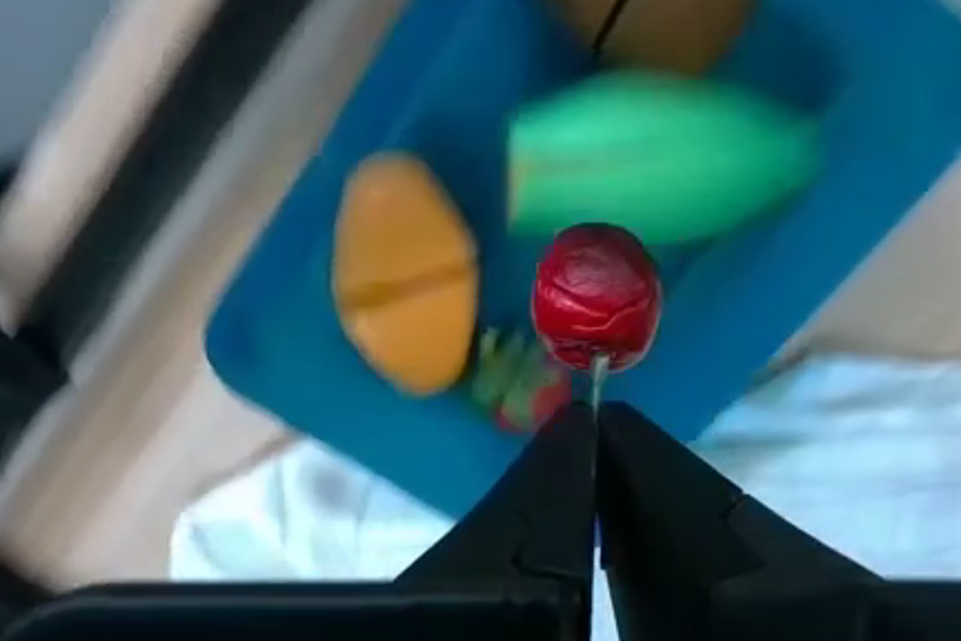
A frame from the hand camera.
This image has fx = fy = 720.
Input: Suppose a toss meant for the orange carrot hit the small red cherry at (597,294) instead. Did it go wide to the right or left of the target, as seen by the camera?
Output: Right.
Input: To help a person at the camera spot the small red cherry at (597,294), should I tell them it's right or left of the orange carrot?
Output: Right.
